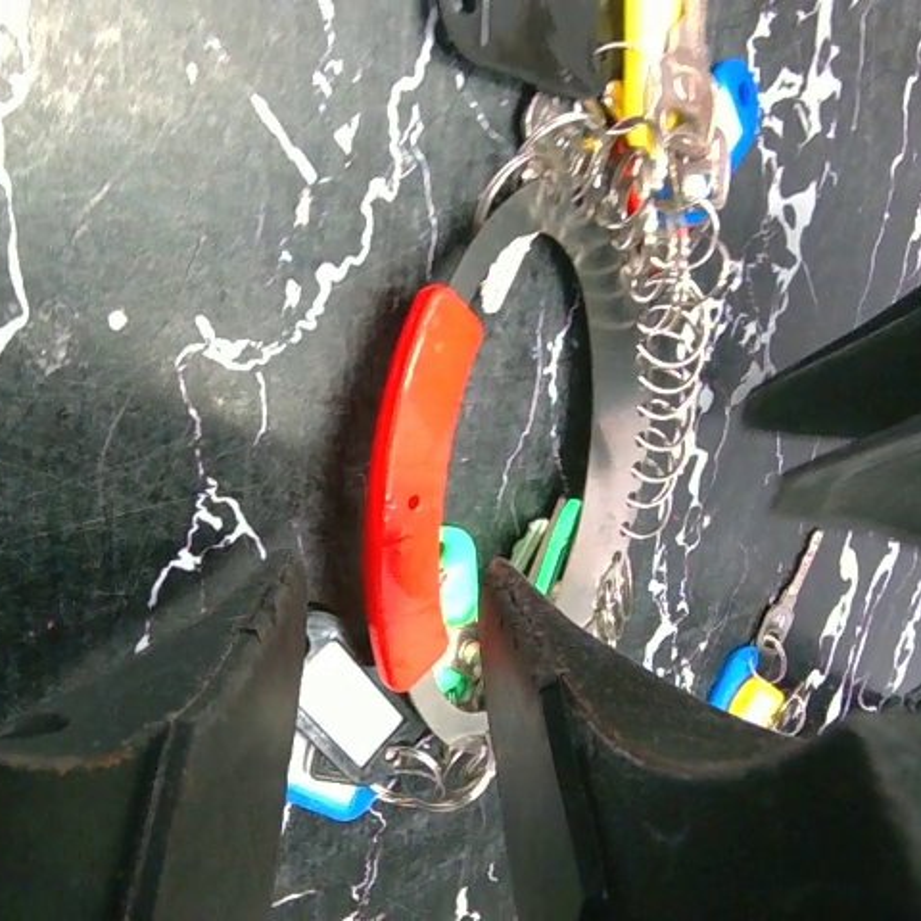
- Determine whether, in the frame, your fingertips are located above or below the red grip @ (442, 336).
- The fingertips appear below the red grip @ (442, 336) in the frame.
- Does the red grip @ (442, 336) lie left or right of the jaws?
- Should be right.
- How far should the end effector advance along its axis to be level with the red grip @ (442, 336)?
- Close to 1.4 in.
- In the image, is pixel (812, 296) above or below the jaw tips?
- In the image, pixel (812, 296) is above the jaw tips.
